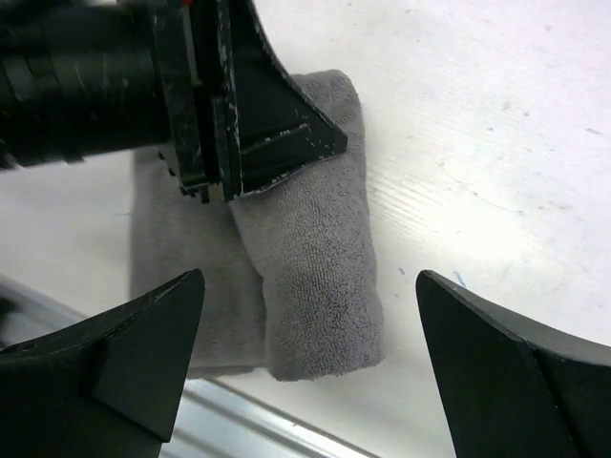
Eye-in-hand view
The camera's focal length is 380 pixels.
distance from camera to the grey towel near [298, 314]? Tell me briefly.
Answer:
Around 19.7 cm.
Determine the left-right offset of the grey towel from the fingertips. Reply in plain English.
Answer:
0.6 cm to the left to line up with the grey towel.
